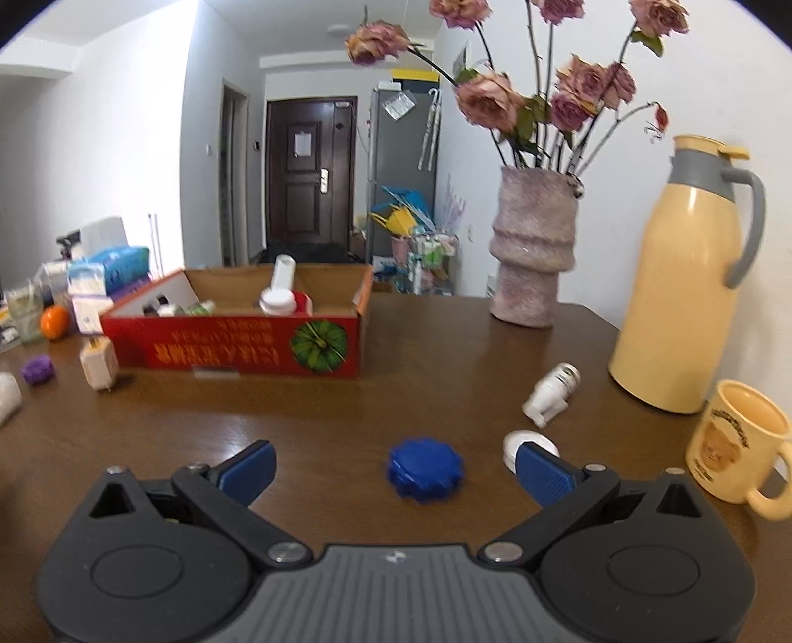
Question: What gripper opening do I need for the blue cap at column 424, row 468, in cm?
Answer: Roughly 5.4 cm.

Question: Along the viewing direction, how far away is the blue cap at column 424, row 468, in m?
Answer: 0.245 m, roughly.

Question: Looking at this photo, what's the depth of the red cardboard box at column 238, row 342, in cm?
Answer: It's roughly 35.5 cm from the lens.

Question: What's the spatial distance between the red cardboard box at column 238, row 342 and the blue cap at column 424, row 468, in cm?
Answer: Just about 23.2 cm.

